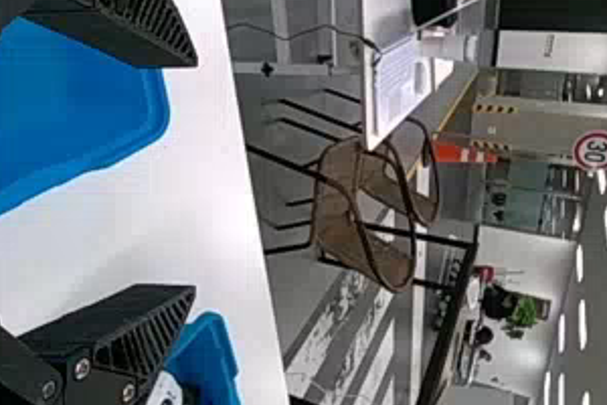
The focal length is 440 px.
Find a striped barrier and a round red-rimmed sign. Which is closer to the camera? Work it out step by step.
Striped barrier: pixel (496, 110), depth ≈ 801.7 cm
Round red-rimmed sign: pixel (595, 150), depth ≈ 458.8 cm
Comparison: 458.8 < 801.7
Answer: round red-rimmed sign
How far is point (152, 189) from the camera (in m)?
0.469
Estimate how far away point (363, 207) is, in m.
3.577
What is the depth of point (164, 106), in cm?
37.0
